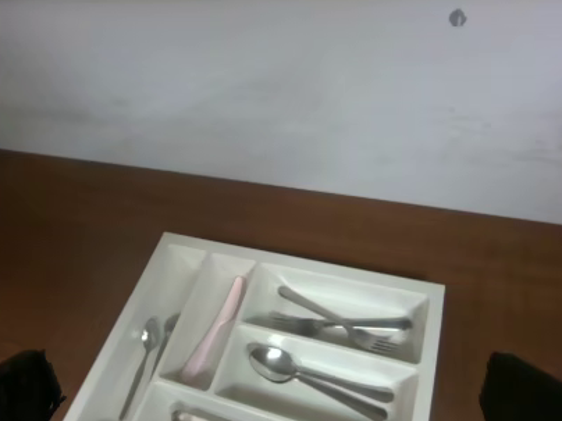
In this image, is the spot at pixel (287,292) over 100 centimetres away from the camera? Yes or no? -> No
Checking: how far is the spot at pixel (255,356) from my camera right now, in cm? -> Approximately 60.7 centimetres
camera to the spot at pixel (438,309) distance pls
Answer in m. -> Approximately 0.592 metres
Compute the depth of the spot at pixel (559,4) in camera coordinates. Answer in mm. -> Approximately 453 millimetres
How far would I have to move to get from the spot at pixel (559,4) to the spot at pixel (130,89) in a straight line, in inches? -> Approximately 23.7 inches
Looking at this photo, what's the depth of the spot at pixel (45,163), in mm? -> Approximately 964 millimetres
